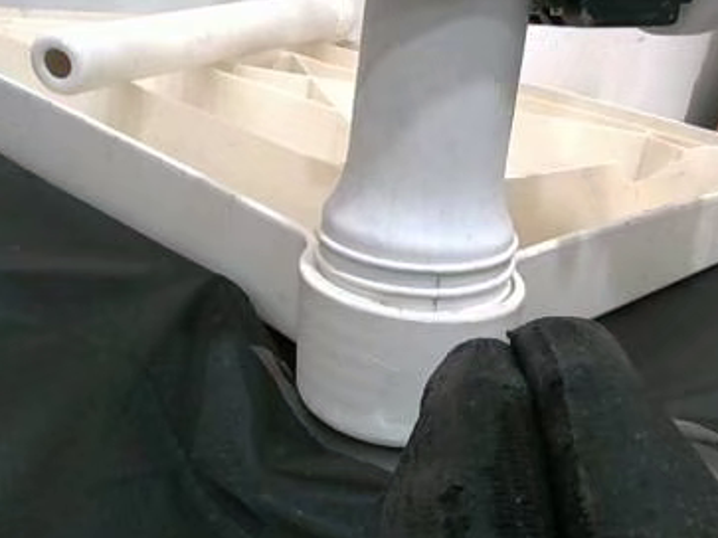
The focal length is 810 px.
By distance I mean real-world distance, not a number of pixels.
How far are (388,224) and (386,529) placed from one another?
4.60 inches

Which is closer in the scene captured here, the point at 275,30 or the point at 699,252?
the point at 699,252

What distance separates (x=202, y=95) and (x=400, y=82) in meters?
0.29

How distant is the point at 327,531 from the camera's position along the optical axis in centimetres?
16.4

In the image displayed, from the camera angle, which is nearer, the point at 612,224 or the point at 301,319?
the point at 301,319

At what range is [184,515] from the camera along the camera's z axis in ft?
0.53

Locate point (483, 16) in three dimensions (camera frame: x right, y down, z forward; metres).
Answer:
(0.025, -0.051, 0.159)

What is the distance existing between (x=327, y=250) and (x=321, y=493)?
5.5cm

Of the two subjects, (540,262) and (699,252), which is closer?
(540,262)

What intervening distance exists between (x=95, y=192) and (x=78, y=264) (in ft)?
0.18

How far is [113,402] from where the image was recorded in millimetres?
194

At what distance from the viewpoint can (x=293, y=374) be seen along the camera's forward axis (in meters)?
0.21

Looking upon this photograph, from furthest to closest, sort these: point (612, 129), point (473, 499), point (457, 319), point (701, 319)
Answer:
1. point (612, 129)
2. point (701, 319)
3. point (457, 319)
4. point (473, 499)

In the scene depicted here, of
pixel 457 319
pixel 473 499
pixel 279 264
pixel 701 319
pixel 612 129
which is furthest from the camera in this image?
pixel 612 129

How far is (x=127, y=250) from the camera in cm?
27.0

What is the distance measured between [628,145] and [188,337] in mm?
298

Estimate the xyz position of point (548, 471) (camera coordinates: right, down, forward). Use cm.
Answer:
(1.7, 1.8, 6.9)

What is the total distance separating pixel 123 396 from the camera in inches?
7.73

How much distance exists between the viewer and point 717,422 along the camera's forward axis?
21.4 cm

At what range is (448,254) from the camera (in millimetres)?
179

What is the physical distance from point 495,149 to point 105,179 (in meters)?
0.17

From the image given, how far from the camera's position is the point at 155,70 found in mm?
379

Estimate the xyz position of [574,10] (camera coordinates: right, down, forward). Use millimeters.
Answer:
(45, -54, 161)
